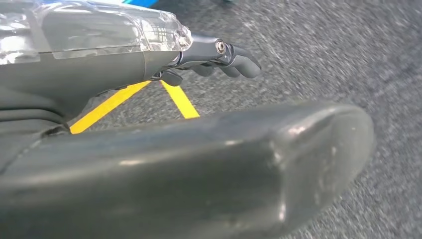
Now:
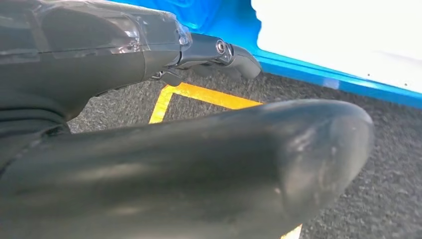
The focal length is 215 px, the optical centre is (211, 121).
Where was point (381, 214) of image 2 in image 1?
[369, 188]
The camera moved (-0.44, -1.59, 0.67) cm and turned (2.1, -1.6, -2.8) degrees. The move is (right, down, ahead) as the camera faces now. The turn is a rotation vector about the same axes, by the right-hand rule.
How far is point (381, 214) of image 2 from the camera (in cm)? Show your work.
Same point in image 1: (369, 188)
Lens distortion: small
With the camera's turn undone = (369, 188) rotated by (-2.1, 1.6, 2.8) degrees = (377, 206)
Shift in y = 206 - 214 = -8 px, too small to triangulate
Depth: about 49.0 cm
